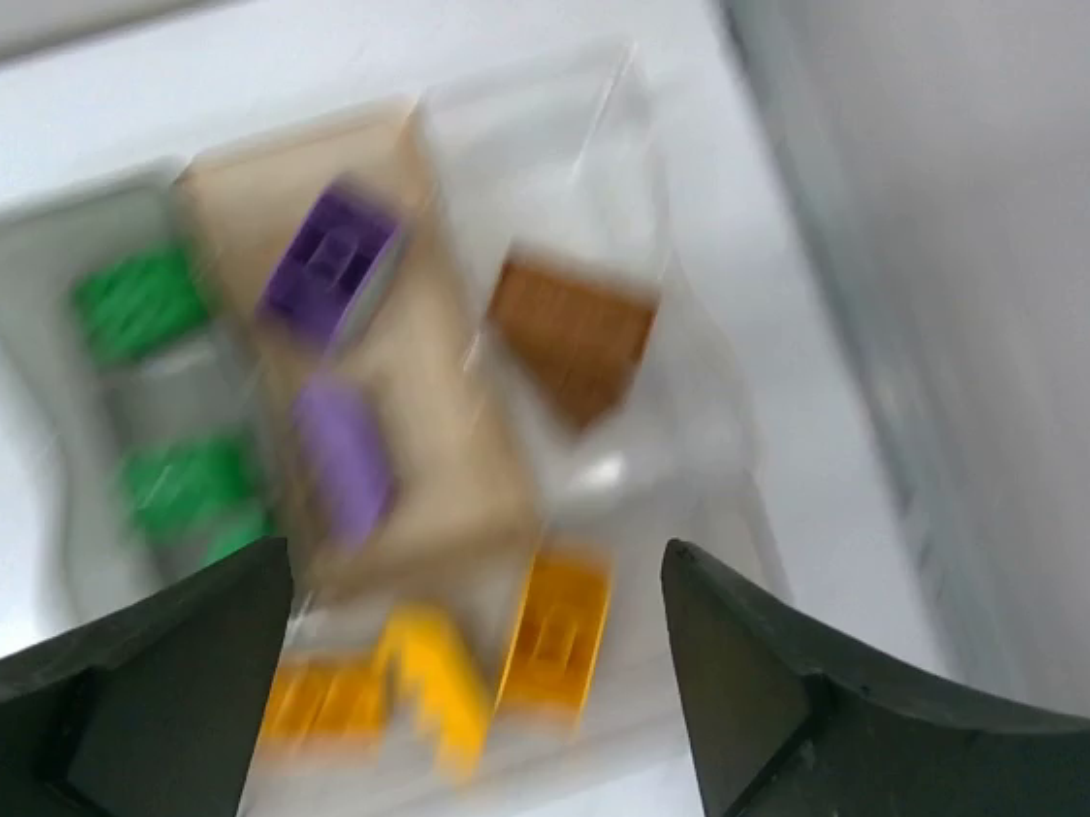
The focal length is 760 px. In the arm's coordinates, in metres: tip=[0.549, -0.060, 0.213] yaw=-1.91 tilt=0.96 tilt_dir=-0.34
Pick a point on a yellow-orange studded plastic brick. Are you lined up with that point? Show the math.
Yellow-orange studded plastic brick: pixel (549, 668)
Spot straight below the gripper: (487, 541)
Offset right in the image ≈ 0.025 m
Offset up in the image ≈ -0.049 m
Image right, in the arm's axes = (cos(yaw), sin(yaw)) = (cos(-1.91), sin(-1.91)) = (-0.333, -0.943)
Image up, in the arm's axes = (-sin(yaw), cos(yaw)) = (0.943, -0.333)
Move = offset right * image right + offset up * image up = 0.025 * (-0.333, -0.943) + (-0.049) * (0.943, -0.333) = (-0.055, -0.007) m
Goal = tip + move = (0.549, -0.060) + (-0.055, -0.007) = (0.494, -0.067) m
Distance to move = sqrt((-0.055)^2 + (-0.007)^2) = 0.055 m
Lined up (within 0.02 m)? 0.055 >= 0.02, so no
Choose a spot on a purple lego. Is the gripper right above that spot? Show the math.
Purple lego: pixel (334, 272)
Spot straight below the gripper: (487, 541)
Offset right in the image ≈ -0.061 m
Offset up in the image ≈ 0.105 m
Image right, in the arm's axes = (cos(yaw), sin(yaw)) = (cos(-1.91), sin(-1.91)) = (-0.333, -0.943)
Image up, in the arm's axes = (-sin(yaw), cos(yaw)) = (0.943, -0.333)
Move = offset right * image right + offset up * image up = -0.061 * (-0.333, -0.943) + 0.105 * (0.943, -0.333) = (0.119, 0.023) m
Goal = tip + move = (0.549, -0.060) + (0.119, 0.023) = (0.668, -0.037) m
Distance to move = sqrt(0.119^2 + 0.023^2) = 0.121 m
Lined up (within 0.02 m)? 0.121 >= 0.02, so no
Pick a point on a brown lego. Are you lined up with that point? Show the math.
Brown lego: pixel (575, 328)
Spot straight below the gripper: (487, 541)
Offset right in the image ≈ 0.033 m
Offset up in the image ≈ 0.083 m
Image right, in the arm's axes = (cos(yaw), sin(yaw)) = (cos(-1.91), sin(-1.91)) = (-0.333, -0.943)
Image up, in the arm's axes = (-sin(yaw), cos(yaw)) = (0.943, -0.333)
Move = offset right * image right + offset up * image up = 0.033 * (-0.333, -0.943) + 0.083 * (0.943, -0.333) = (0.067, -0.059) m
Goal = tip + move = (0.549, -0.060) + (0.067, -0.059) = (0.616, -0.119) m
Distance to move = sqrt(0.067^2 + (-0.059)^2) = 0.089 m
Lined up (within 0.02 m)? 0.089 >= 0.02, so no
